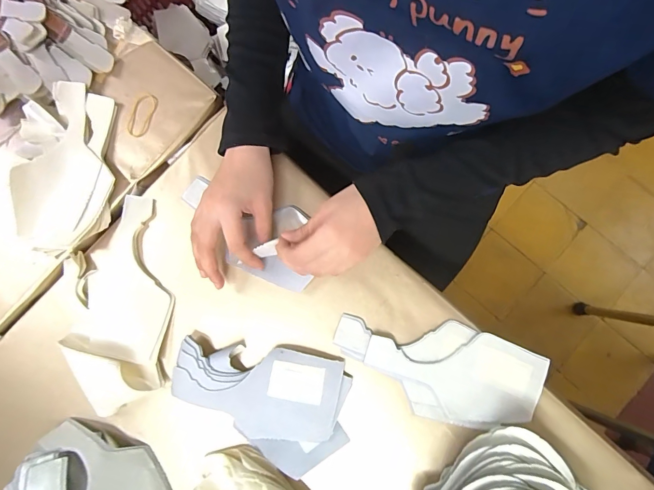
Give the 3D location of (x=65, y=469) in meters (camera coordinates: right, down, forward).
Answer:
(-0.251, 0.216, 0.356)

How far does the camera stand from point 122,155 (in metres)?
0.436

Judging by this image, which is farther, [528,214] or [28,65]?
[528,214]

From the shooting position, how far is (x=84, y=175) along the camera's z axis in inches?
16.37

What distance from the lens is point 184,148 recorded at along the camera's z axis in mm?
439

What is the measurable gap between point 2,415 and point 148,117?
37.2 cm

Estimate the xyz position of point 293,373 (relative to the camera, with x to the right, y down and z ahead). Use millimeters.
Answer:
(-35, 134, 386)

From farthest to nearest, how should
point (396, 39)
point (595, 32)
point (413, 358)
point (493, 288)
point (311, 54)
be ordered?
point (493, 288) > point (413, 358) > point (311, 54) > point (396, 39) > point (595, 32)

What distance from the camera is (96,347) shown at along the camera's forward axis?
0.394 meters

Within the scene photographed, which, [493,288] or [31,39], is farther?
[493,288]

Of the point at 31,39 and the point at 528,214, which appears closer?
the point at 31,39

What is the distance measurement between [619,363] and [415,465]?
95.7 cm

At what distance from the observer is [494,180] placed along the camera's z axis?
35.7 centimetres

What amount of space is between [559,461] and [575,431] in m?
0.070

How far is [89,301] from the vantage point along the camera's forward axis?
0.406m

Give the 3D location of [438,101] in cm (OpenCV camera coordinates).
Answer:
(9.1, -11.7, 30.3)

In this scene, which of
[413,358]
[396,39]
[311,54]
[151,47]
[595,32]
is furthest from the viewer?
[151,47]

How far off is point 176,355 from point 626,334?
1.201 meters

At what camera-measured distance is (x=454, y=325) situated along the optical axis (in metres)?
0.397

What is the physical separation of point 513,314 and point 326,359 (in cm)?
83.8

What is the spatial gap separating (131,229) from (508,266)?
0.997 meters

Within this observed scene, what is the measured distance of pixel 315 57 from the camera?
1.107ft

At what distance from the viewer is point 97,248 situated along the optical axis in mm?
431
